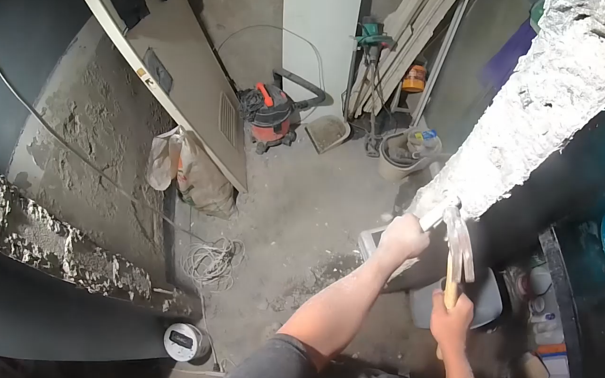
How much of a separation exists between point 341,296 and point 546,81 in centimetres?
41.6

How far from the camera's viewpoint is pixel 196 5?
134.3 centimetres

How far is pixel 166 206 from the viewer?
63.84 inches

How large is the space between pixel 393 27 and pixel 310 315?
1.761 metres

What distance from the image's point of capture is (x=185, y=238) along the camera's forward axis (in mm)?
1631

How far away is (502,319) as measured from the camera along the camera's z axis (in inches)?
49.41

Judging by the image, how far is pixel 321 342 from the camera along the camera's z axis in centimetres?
35.3

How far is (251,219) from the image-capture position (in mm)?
1659

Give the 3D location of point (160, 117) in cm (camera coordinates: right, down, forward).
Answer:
(-89.6, -45.4, 161.3)

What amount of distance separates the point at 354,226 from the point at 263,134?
813 mm

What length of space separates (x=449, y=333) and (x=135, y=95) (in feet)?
5.237

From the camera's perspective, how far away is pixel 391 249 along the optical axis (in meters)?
0.475

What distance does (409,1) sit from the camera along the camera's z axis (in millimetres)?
1383

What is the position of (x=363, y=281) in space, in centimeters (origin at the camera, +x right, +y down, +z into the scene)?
(9.3, 14.3, 42.6)

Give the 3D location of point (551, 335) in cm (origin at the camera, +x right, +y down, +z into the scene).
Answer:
(129.2, 76.1, 95.7)

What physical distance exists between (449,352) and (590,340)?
1.848ft

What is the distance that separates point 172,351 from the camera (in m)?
1.121
